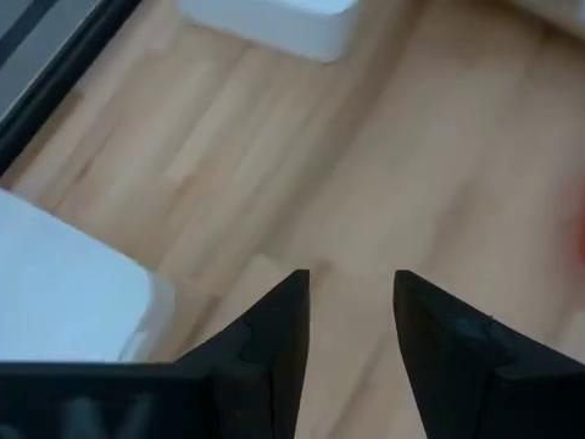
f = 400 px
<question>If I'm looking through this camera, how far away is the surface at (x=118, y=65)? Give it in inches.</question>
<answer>16.4 in</answer>
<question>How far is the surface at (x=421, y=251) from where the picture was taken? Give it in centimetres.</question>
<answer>35.3 cm</answer>
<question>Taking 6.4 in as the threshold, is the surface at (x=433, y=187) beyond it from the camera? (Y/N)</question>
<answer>Y</answer>
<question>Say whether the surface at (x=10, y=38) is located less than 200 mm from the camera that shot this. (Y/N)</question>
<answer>N</answer>
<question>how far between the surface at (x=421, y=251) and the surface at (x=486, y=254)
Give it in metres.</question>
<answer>0.061 m</answer>
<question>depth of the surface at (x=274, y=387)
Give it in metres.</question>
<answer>0.061 m</answer>
